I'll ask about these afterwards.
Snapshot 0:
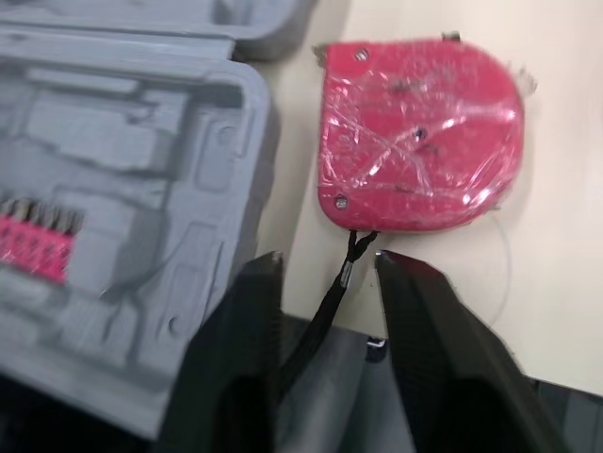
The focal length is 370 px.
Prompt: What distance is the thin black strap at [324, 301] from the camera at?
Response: The camera is 124 mm from the thin black strap at [324, 301].

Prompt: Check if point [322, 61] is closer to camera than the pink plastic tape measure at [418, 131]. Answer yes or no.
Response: no

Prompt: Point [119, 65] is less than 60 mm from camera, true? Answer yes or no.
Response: no

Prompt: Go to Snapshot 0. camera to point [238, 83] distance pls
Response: That's 118 mm.

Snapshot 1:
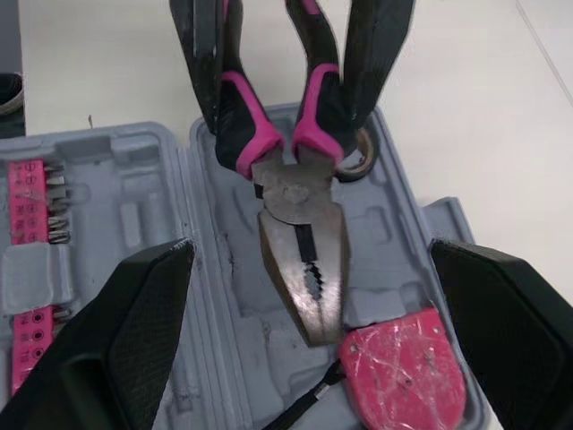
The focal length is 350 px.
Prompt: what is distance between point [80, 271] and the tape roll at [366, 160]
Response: Close to 169 mm.

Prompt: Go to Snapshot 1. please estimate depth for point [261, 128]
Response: 114 mm.

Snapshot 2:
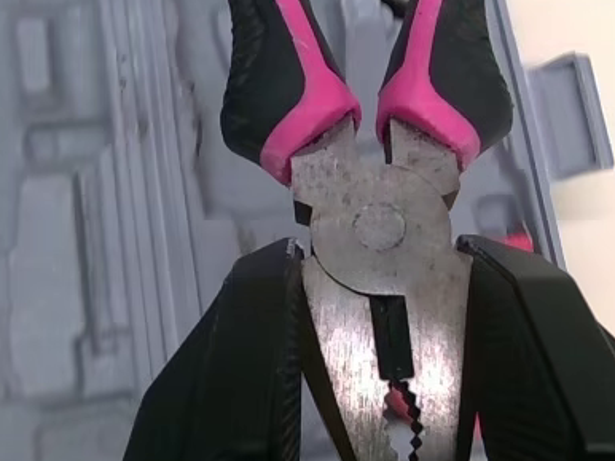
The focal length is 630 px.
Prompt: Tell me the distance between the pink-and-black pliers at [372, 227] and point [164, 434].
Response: Close to 41 mm.

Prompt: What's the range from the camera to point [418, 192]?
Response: About 91 mm.

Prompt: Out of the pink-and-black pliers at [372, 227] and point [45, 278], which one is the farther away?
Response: Point [45, 278] is the more distant one.

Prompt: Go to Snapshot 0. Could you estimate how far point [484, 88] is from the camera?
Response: 109 mm from the camera.

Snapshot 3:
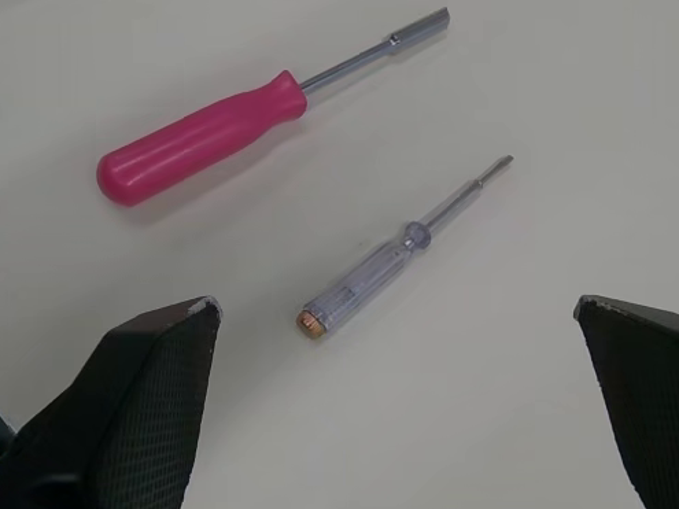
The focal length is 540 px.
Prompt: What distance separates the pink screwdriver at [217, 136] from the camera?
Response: Roughly 216 mm.

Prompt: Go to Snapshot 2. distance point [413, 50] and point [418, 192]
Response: roughly 24 mm

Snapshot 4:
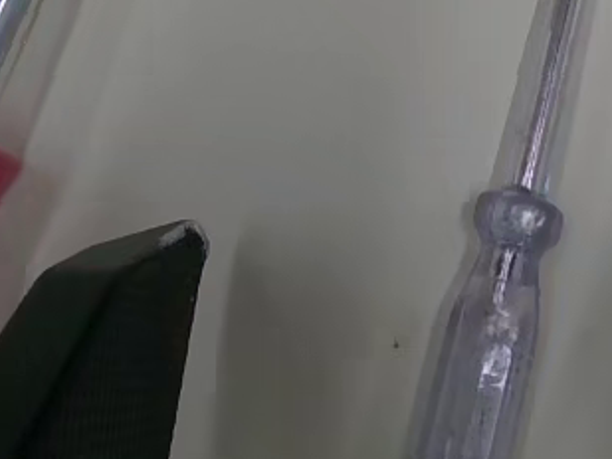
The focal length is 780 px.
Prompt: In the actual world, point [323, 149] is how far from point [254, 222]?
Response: Approximately 15 mm.

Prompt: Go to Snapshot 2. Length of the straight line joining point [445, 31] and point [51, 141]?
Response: It's about 142 mm.

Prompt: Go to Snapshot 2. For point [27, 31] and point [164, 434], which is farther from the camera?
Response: Point [27, 31], it's more distant.

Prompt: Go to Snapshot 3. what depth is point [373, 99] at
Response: The camera is 263 mm from point [373, 99].

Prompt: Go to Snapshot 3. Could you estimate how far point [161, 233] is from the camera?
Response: Its depth is about 221 mm.

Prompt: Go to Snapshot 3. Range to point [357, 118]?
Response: 258 mm or so.

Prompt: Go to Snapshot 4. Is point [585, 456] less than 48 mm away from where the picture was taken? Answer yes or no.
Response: no

